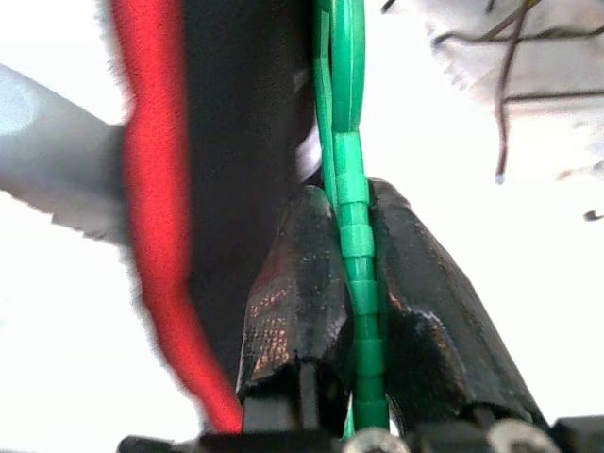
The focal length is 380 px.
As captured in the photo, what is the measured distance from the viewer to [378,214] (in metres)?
0.07

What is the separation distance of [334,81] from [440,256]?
3.9cm

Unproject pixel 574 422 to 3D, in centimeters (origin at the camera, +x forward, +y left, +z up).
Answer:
(5.7, -4.2, -3.1)

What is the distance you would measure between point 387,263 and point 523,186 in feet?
3.54

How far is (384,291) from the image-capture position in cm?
6.2

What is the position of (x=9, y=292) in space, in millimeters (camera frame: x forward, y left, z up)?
(825, 637, -156)

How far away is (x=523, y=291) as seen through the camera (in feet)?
2.77

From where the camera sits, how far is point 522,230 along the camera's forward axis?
914 mm

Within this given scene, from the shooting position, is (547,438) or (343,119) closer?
(547,438)

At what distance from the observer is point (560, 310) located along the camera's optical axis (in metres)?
0.83

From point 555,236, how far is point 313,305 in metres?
1.05

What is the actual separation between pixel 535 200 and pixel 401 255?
106.9cm

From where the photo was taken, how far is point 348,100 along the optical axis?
0.07 m

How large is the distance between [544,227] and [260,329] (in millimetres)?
1053

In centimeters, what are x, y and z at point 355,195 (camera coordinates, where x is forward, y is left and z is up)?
(7.4, -1.1, 0.5)

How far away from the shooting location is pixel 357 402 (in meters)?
0.06

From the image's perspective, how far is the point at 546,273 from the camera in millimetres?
865

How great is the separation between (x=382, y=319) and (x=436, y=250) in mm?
15

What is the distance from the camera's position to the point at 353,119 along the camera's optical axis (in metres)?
0.07
